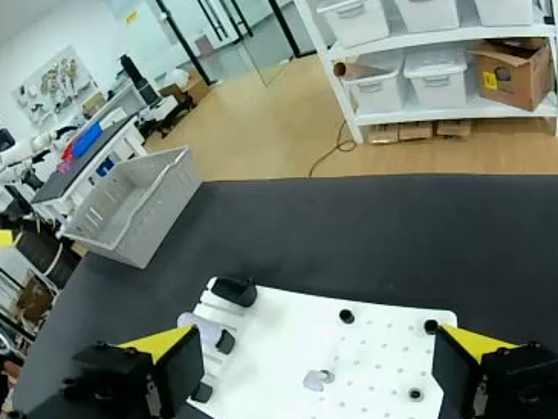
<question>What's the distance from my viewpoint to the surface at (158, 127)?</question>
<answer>Its depth is about 373 centimetres.</answer>
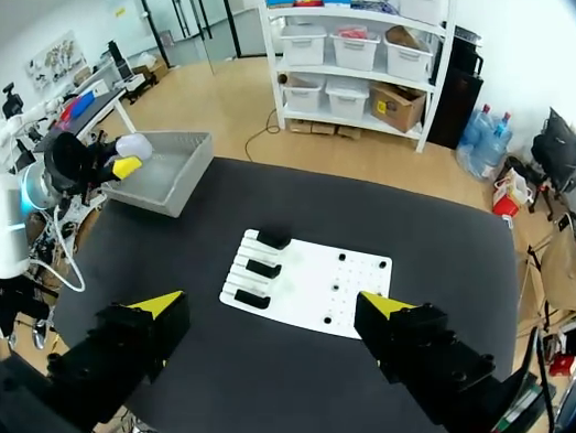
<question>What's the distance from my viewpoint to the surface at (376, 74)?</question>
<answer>Its depth is about 119 centimetres.</answer>
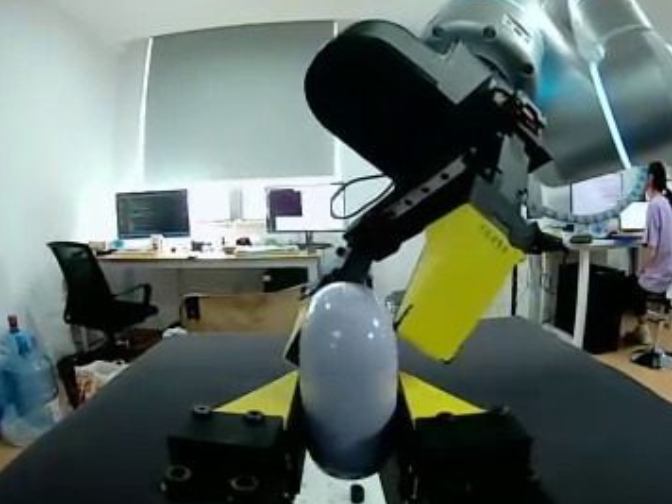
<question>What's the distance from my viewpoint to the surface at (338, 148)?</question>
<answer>Its depth is about 287 centimetres.</answer>
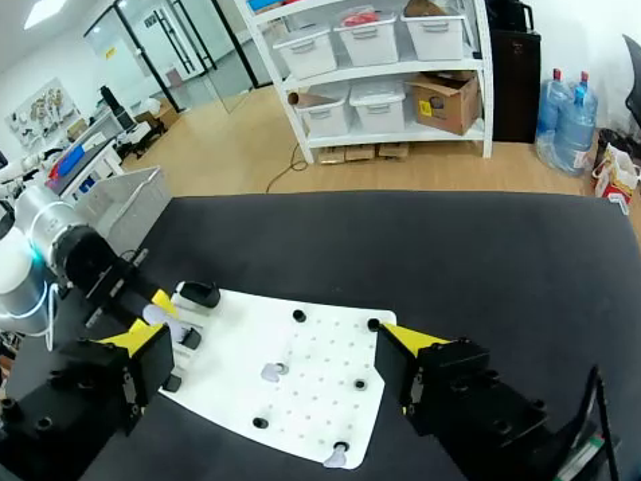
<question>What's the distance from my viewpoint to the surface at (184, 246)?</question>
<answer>Its depth is about 44 centimetres.</answer>
